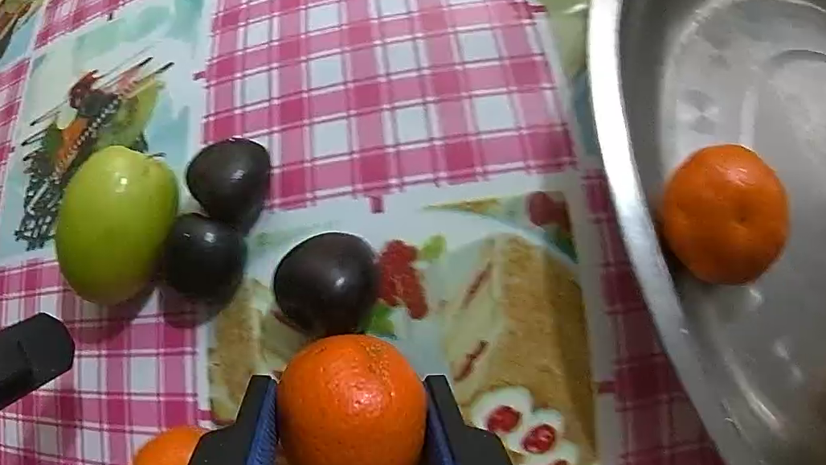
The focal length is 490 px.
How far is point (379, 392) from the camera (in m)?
0.10
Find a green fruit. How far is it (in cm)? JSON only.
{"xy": [120, 202], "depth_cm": 13.2}
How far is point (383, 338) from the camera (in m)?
0.14
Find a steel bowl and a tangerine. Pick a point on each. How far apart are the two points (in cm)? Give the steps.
Steel bowl: pixel (717, 39), depth ≈ 12.3 cm
Tangerine: pixel (352, 401), depth ≈ 9.8 cm
Difference in the image plane ≈ 16.8 cm
Depth difference = 12.3 - 9.8 = 2.5 cm
Total distance = sqrt(difference in the image plane^2 + depth difference^2) = sqrt(16.8^2 + 2.5^2) = 17.0 cm
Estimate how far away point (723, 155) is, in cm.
9.3
